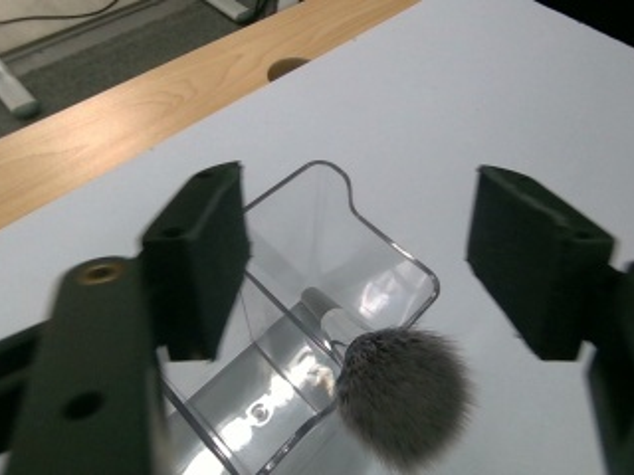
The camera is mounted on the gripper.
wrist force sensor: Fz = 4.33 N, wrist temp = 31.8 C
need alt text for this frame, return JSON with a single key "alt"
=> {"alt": "Dark gripper jaws above a clear plastic organizer holding a fluffy grey brush on a white surface"}
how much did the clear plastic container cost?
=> I can't tell its price from the photo.
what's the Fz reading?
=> Fz reads 4.33 N.
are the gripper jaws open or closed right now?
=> Open, not holding anything.
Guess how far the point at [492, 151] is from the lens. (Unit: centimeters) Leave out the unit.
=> 29.8
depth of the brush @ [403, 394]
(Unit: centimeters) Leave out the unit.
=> 7.9
